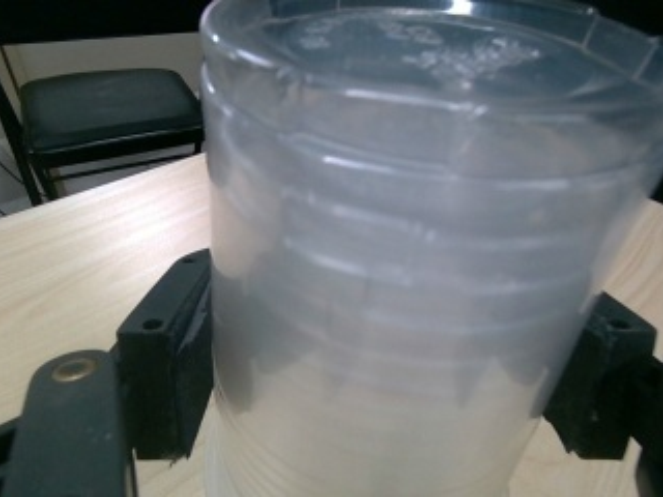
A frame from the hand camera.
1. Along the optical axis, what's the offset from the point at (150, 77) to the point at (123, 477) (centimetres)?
About -108.8 centimeters
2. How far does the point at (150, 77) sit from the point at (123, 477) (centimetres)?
About 126.3 centimeters
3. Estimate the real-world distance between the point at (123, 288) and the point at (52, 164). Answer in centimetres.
About 77.8 centimeters
